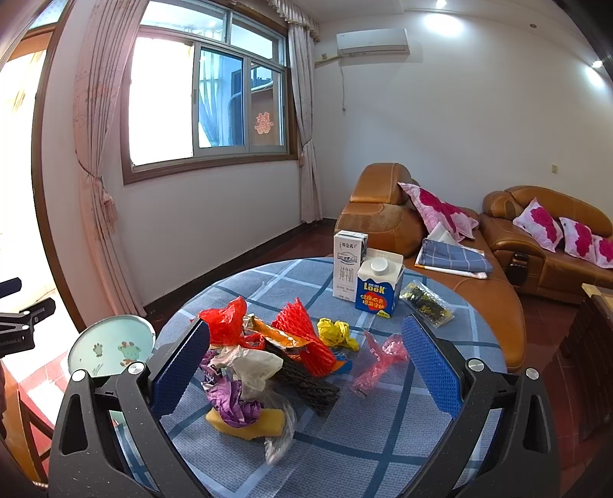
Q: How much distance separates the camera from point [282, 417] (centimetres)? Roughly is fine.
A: 20 cm
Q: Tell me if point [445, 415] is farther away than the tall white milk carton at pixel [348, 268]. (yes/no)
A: No
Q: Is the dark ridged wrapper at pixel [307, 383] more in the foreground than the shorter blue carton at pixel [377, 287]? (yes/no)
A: Yes
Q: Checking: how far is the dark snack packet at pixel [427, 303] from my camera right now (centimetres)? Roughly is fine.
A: 39 cm
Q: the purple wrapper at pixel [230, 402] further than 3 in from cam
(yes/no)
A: Yes
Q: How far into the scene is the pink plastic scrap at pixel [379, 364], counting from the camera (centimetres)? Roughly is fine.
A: 26 cm
